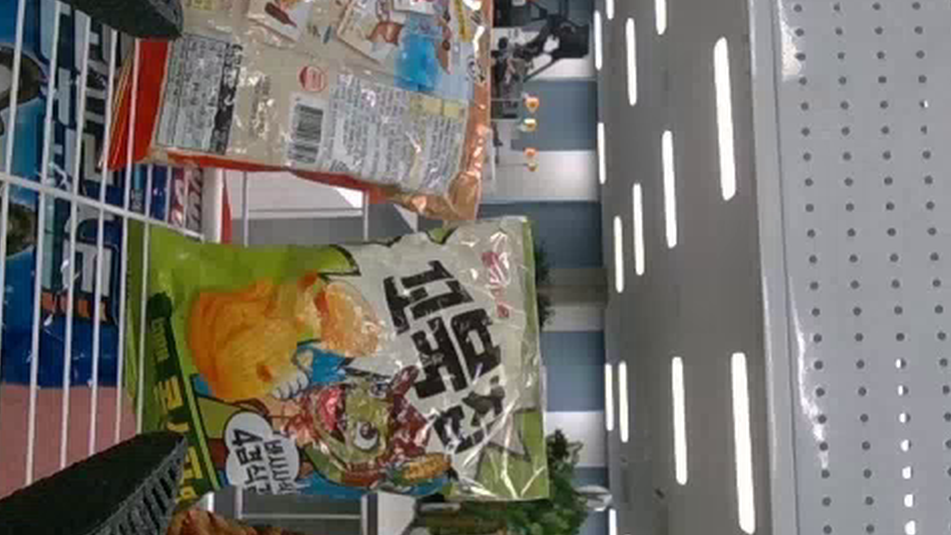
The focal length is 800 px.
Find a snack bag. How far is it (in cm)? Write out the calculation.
Position in the image: (376, 366)
Edge pixels: (331, 248), (338, 494)
Span in the image = sqrt((338 - 331)**2 + (494 - 248)**2) = 246 px
True span ~ 13.4 cm
Depth = focal length * true span / span in the image = 800 * 13.4 / 246 = 43.6 cm
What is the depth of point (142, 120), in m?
0.406
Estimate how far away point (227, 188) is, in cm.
52.3
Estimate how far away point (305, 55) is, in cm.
43.8
